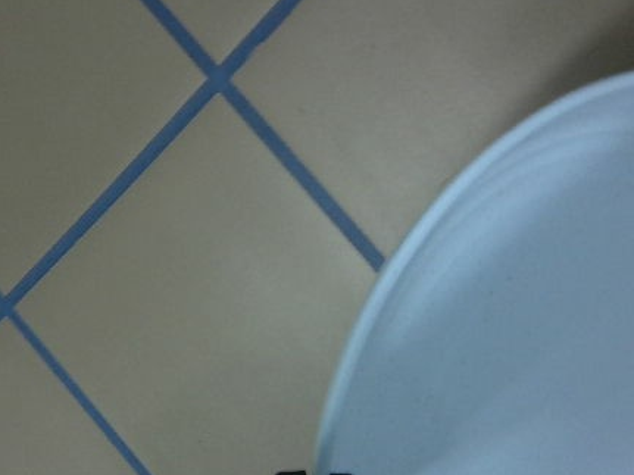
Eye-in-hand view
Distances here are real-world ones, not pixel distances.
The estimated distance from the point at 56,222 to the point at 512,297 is 32.8 centimeters.
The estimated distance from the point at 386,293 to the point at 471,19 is 21.1 centimeters.
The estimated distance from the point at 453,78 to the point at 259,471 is 27.2 centimeters.
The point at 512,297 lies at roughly 21.9 centimeters from the camera.
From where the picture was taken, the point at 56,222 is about 44.6 centimeters away.
